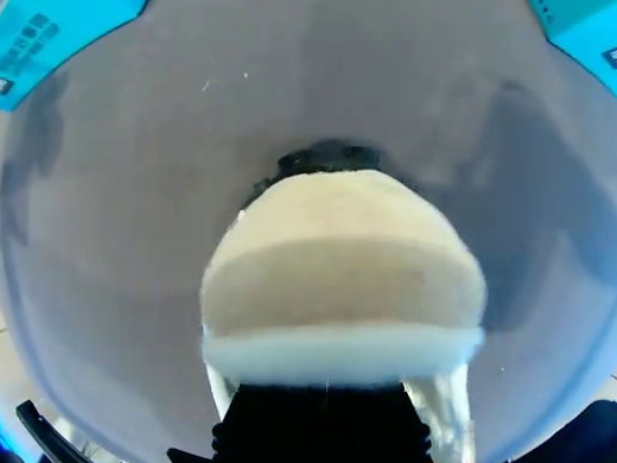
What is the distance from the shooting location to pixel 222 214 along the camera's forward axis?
140 millimetres

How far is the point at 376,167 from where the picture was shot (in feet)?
0.437

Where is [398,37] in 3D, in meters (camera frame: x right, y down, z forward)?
(0.058, -0.129, 0.121)

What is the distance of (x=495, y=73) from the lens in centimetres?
12.0

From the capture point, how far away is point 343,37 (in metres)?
0.123

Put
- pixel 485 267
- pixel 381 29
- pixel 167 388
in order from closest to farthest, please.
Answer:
pixel 381 29, pixel 485 267, pixel 167 388

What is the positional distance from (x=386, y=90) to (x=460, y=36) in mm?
92

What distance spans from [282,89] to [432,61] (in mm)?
102

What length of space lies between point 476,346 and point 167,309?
0.764 ft

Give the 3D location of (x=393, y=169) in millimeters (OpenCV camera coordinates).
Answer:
(48, -36, 134)

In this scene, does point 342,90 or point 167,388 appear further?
point 167,388

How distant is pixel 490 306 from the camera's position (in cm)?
14.5

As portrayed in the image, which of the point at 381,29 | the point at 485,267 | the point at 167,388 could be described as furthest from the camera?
the point at 167,388

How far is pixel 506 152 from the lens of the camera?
0.129m

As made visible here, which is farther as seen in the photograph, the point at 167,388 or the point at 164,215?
the point at 167,388

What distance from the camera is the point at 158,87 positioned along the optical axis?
13.0cm

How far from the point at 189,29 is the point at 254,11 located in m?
0.051

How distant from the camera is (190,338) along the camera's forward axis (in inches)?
6.04

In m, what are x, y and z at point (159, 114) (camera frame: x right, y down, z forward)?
(-0.102, -0.076, 0.133)

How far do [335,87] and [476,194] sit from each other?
11.2 cm

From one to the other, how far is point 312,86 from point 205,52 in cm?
8.1

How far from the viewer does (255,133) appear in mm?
134
